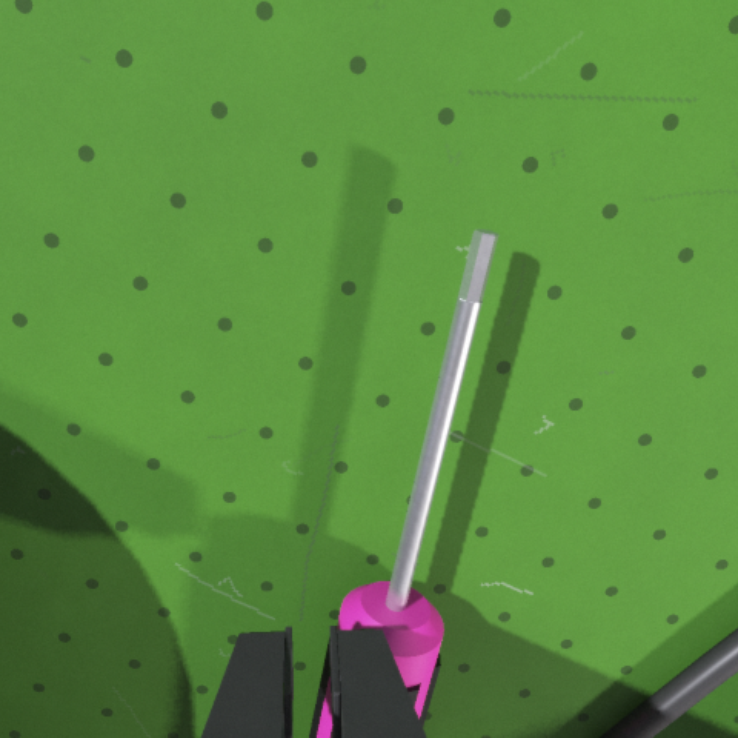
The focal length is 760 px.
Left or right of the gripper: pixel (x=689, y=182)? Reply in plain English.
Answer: With respect to the fingers, pixel (x=689, y=182) is located on the right.
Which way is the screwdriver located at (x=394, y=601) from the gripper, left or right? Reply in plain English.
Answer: Relative to the end effector, the screwdriver located at (x=394, y=601) falls on the right.
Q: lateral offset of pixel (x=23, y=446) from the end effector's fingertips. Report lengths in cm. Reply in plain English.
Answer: Centering the tool tip on pixel (x=23, y=446) calls for a sideways translation of 4.9 cm to the left.
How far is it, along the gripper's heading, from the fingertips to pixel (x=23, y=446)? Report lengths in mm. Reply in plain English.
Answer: Along the tool axis, pixel (x=23, y=446) sits beyond the tool tip by 18 mm.
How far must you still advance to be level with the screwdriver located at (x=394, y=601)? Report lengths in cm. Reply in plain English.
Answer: The gripper's remaining advance to be level with the screwdriver located at (x=394, y=601) is 0.6 cm.
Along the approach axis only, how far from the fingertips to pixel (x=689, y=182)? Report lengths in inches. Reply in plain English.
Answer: The gripper's remaining advance to be level with pixel (x=689, y=182) is 0.6 in.
